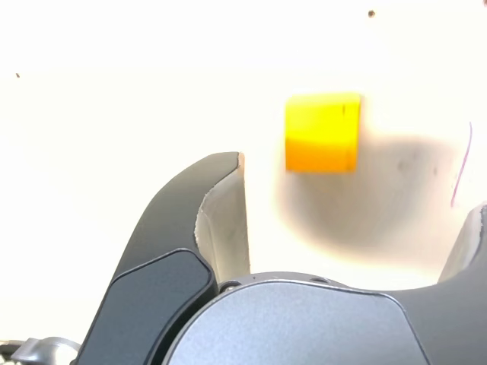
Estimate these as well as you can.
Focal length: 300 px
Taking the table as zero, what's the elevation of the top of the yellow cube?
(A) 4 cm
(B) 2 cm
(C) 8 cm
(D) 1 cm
A
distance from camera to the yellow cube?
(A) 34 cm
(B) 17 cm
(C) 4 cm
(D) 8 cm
B
